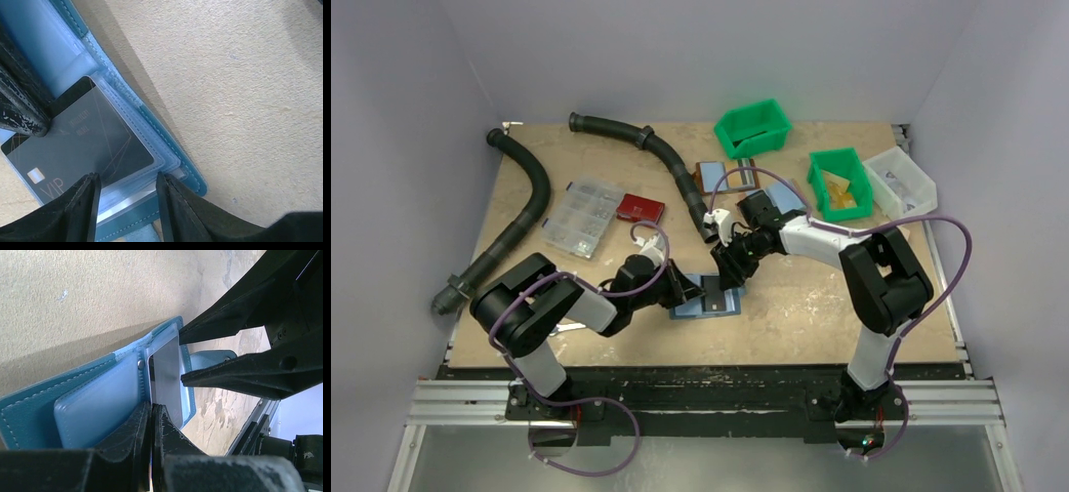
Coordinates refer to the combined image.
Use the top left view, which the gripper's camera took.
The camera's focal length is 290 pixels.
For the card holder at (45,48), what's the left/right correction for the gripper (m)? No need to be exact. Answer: 0.04m to the left
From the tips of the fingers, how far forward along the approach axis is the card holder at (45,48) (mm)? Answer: 48mm
